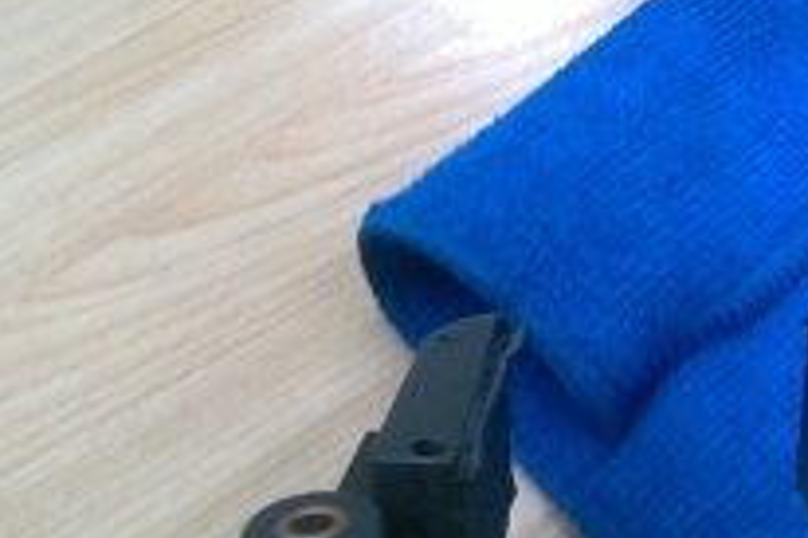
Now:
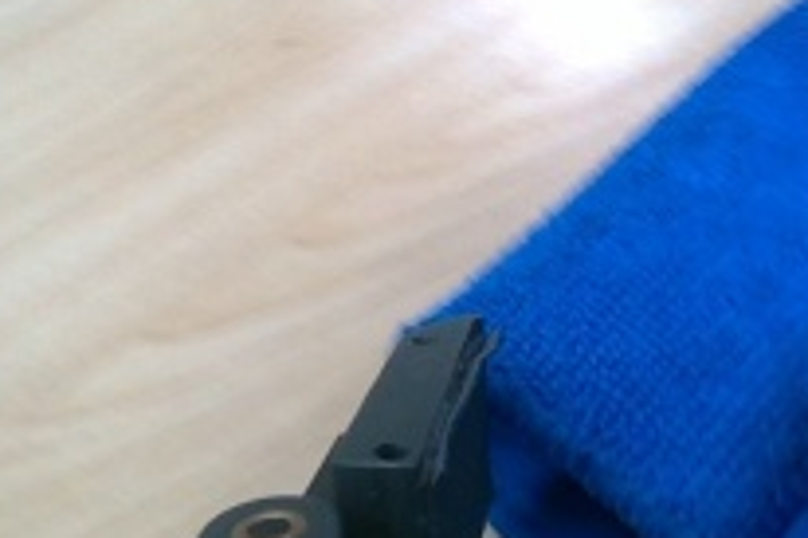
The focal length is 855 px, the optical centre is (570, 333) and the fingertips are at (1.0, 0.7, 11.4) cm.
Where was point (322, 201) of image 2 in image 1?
[289, 121]
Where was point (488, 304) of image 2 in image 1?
[441, 184]
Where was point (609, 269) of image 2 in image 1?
[544, 158]
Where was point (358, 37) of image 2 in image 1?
out of view
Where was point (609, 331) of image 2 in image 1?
[541, 203]
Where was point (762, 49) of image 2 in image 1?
out of view
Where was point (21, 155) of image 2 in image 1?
[11, 82]
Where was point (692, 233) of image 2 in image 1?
[615, 135]
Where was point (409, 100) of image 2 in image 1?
[366, 40]
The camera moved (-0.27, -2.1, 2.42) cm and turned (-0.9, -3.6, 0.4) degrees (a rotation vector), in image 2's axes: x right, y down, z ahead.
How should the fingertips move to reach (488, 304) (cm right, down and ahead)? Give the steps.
In image 1: (441, 184)
Lens distortion: small
With the camera's turn undone = (441, 184) rotated by (0.9, 3.6, -0.4) degrees = (494, 172)
Shift in y = 172 - 304 = -132 px
Pixels from centre = 172 - 333 = -161 px
Depth = (focal length · move down - pixels from centre · move ahead) / shift = (855 · (-2.1) - (-161) · 2.42) / (-132) = (-1795.5 - (-389.62)) / (-132) = -1405.88 / (-132) = 10.7 cm
Right of the camera = (x - centre x) · depth / focal length = (488 - 570) · 10.7 / 855 = -1.0 cm
Down from the camera = (y - centre y) · depth / focal length = (304 - 333) · 10.7 / 855 = -0.4 cm
From the fingertips = (right, down, depth) - fingertips = (-1.0, -0.4, 10.7) - (1.0, 0.7, 11.4) = (-2.0, -1.1, -0.7) cm
Would the fingertips close on that exact spot? maybe
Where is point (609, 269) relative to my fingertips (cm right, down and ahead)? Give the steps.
In image 1: (544, 158)
Lens distortion: small
With the camera's turn undone = (544, 158) rotated by (0.9, 3.6, -0.4) degrees = (596, 144)
Shift in y = 144 - 269 = -125 px
Pixels from centre = 144 - 333 = -189 px
Depth = (focal length · move down - pixels from centre · move ahead) / shift = (855 · (-2.1) - (-189) · 2.42) / (-125) = (-1795.5 - (-457.38)) / (-125) = -1338.12 / (-125) = 10.7 cm
Right of the camera = (x - centre x) · depth / focal length = (609 - 570) · 10.7 / 855 = 0.5 cm
Down from the camera = (y - centre y) · depth / focal length = (269 - 333) · 10.7 / 855 = -0.8 cm
From the fingertips = (right, down, depth) - fingertips = (0.5, -0.8, 10.7) - (1.0, 0.7, 11.4) = (-0.5, -1.5, -0.7) cm
Would the fingertips close on that exact spot? maybe
